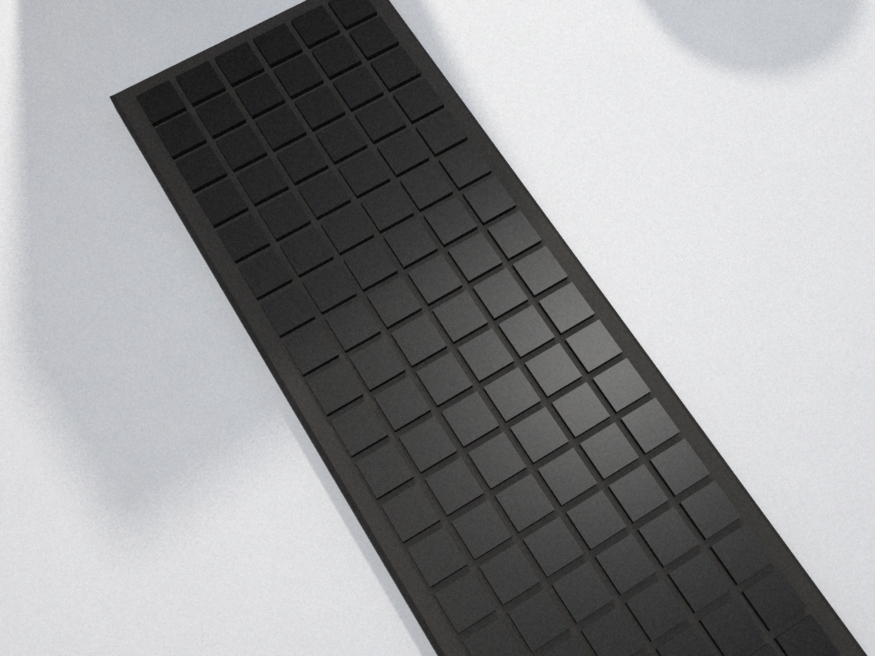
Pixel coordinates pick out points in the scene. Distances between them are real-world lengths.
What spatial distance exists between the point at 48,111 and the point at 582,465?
0.930ft

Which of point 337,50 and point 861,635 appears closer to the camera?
point 861,635

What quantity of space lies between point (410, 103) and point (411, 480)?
6.46 inches

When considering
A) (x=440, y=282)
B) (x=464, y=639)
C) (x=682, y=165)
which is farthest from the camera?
(x=682, y=165)

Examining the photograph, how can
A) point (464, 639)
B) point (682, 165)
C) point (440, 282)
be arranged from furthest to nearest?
point (682, 165) → point (440, 282) → point (464, 639)

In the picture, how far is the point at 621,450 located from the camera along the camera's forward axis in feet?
1.35

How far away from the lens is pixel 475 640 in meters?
0.39

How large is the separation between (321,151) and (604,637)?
8.95 inches

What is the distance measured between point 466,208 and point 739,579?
18.0 cm

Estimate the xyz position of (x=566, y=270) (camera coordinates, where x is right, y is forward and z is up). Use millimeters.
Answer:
(52, 443, 23)

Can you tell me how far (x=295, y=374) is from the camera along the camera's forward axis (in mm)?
427

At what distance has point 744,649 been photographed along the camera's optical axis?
0.39 metres

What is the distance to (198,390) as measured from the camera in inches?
17.30

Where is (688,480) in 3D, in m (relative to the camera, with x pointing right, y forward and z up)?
(0.094, 0.407, -0.057)

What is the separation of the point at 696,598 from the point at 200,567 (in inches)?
7.24

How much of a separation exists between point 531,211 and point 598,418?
3.66 inches

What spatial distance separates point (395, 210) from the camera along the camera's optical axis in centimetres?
45.0

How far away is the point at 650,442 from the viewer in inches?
16.26

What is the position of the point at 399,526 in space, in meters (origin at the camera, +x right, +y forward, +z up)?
(-0.014, 0.402, -0.073)

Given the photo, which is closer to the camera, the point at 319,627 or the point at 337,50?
the point at 319,627

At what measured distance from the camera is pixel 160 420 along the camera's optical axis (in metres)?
0.43

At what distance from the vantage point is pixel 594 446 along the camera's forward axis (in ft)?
1.35
